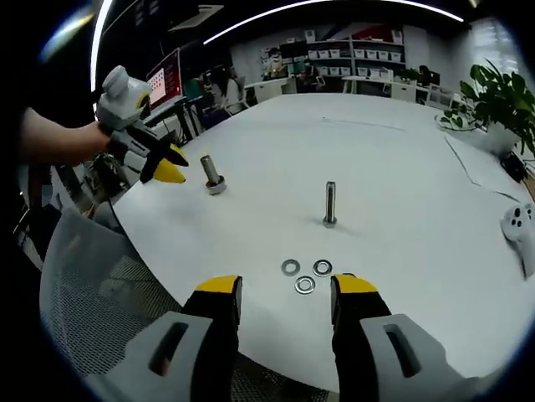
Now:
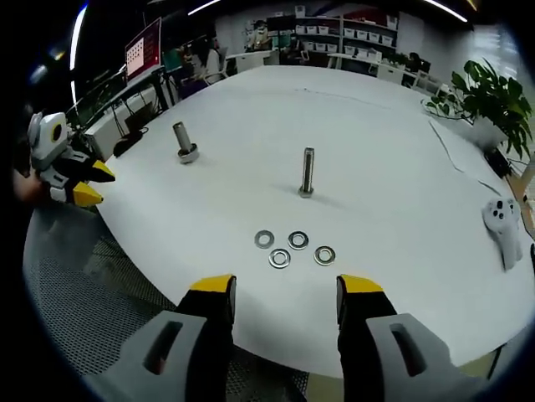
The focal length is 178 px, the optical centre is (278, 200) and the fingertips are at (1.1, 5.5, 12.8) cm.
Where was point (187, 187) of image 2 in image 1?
[216, 217]
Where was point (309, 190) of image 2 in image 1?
[333, 220]
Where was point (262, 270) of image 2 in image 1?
[288, 295]
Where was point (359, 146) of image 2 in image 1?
[378, 172]
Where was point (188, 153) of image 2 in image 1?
[216, 185]
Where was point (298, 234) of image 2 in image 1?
[322, 262]
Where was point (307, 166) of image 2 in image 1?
[329, 198]
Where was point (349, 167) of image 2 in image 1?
[369, 195]
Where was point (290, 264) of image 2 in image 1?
[315, 290]
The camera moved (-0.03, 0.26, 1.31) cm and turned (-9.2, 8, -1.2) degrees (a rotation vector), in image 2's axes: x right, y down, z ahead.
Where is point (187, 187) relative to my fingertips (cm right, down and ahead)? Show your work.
Same point in image 1: (216, 217)
Lens distortion: small
Corrected for the turn = (216, 217) rotated by (9.2, -8, 1.2) degrees = (187, 187)
Disparity in x = 187 − 187 = 0 px, too small to triangulate
Depth by eye ≈ 22.6 cm
Right of the camera ≈ -12.8 cm
Down from the camera ≈ -1.9 cm
Offset = (right, down, depth) − fingertips = (-12.8, -1.9, 22.6) − (1.1, 5.5, 12.8) = (-13.9, -7.4, 9.8) cm
If I closed now, would that point be between the fingertips? no
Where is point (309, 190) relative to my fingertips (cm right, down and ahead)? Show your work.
Same point in image 1: (333, 220)
Lens distortion: small
Corrected for the turn = (333, 220) rotated by (9.2, -8, 1.2) degrees = (306, 192)
Disparity in x = 306 − 309 = -3 px, too small to triangulate
Depth by eye ≈ 19.7 cm
Right of the camera = (x − centre x) × depth ÷ focal length = (309 − 278) × 19.7 ÷ 178 = 3.4 cm
Down from the camera = (y − centre y) × depth ÷ focal length = (190 − 200) × 19.7 ÷ 178 = -1.1 cm
Offset = (right, down, depth) − fingertips = (3.4, -1.1, 19.7) − (1.1, 5.5, 12.8) = (2.3, -6.6, 6.9) cm
If I closed now, would that point be between the fingertips? no
